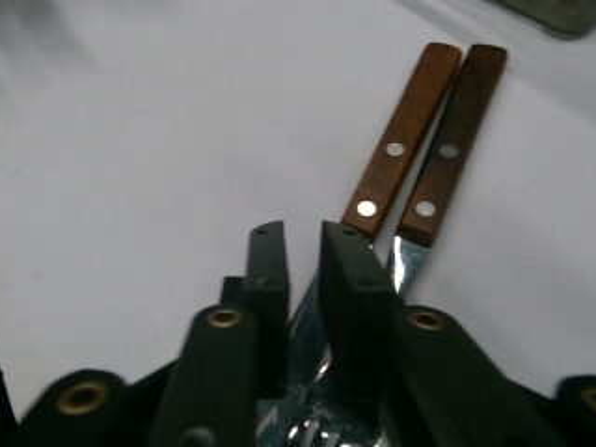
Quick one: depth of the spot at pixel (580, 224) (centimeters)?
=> approx. 14.7 cm
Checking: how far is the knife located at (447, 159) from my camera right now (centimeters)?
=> approx. 15.0 cm
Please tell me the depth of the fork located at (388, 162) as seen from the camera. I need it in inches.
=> approx. 6.0 in
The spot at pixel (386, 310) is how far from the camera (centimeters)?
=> approx. 7.5 cm
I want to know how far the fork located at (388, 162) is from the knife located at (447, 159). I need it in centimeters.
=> approx. 2.1 cm
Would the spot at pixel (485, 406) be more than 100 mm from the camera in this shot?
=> no
